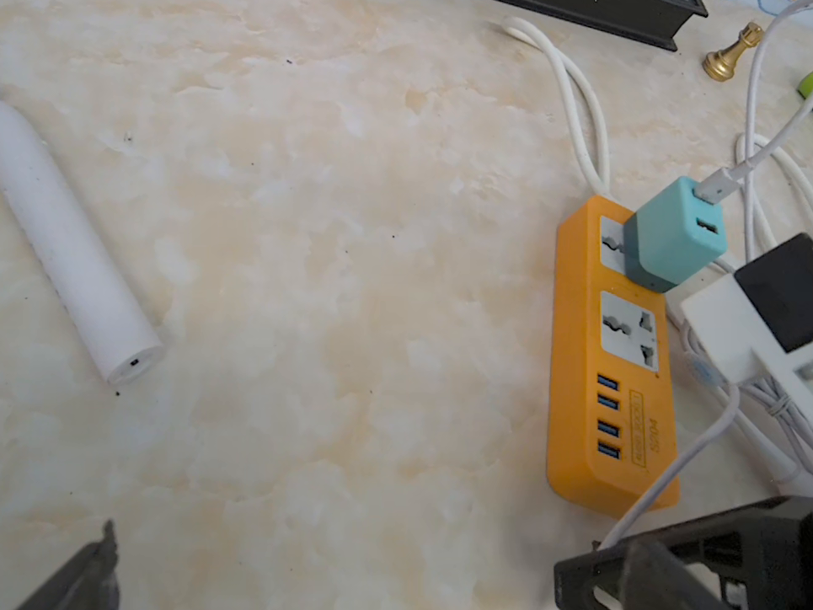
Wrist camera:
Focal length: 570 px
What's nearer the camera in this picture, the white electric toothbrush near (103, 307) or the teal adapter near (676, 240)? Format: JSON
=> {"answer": "white electric toothbrush"}
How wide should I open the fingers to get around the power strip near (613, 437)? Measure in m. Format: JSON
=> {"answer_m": 0.056}
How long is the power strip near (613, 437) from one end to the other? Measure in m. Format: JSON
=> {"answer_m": 0.159}
